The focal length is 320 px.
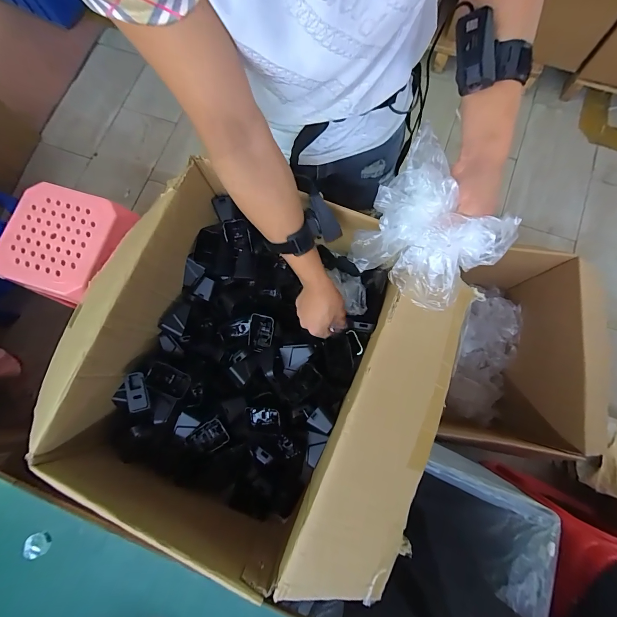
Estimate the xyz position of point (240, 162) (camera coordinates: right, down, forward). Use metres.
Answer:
(-0.073, -0.158, 0.343)

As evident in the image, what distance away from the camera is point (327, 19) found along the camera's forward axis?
259 mm

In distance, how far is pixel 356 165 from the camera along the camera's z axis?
53.7cm

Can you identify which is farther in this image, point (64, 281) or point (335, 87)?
point (64, 281)

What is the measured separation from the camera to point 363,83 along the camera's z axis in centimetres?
37.2

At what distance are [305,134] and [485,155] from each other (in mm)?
232

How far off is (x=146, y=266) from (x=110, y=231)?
500 millimetres

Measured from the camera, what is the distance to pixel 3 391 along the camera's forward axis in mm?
1208

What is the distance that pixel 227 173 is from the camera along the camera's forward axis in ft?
1.116

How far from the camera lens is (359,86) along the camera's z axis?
374 mm

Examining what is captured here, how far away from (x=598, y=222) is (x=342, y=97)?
4.685ft

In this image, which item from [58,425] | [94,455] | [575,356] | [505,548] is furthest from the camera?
[575,356]

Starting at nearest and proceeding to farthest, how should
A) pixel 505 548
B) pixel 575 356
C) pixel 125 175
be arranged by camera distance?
pixel 505 548
pixel 575 356
pixel 125 175

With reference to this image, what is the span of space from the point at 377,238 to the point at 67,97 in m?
1.924

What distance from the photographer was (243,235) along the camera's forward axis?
2.104 ft

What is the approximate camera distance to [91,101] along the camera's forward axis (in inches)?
59.93

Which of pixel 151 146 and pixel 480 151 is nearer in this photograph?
pixel 480 151

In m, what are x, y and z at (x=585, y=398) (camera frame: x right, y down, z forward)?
(0.661, 0.215, 0.757)

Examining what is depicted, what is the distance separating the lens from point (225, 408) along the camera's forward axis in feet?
1.743

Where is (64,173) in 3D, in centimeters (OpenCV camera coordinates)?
(-107.2, -59.5, 139.4)

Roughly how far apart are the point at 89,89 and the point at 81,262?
4.106 feet

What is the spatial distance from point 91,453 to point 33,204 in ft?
2.497

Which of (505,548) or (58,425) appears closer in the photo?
(58,425)
